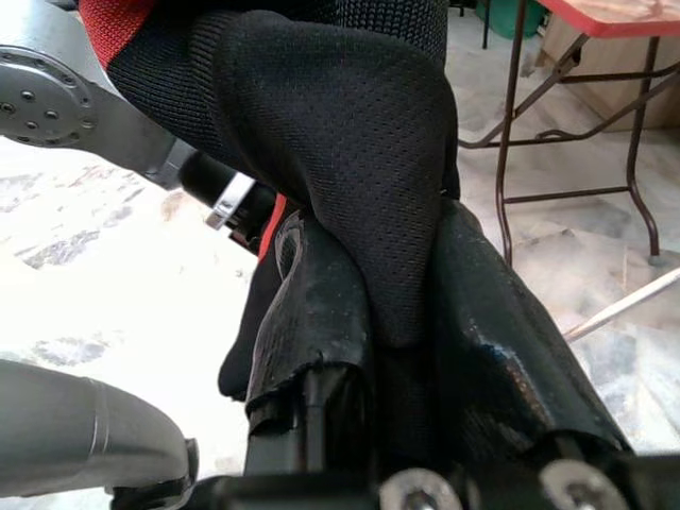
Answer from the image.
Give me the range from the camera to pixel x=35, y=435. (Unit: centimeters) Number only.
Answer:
29.5
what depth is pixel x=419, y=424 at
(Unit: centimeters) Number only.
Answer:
6.3
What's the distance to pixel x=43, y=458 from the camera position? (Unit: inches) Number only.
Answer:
11.8
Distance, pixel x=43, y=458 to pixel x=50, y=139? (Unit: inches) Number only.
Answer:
8.6
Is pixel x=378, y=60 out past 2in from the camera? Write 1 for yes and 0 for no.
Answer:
1
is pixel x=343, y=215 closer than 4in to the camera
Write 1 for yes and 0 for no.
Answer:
1
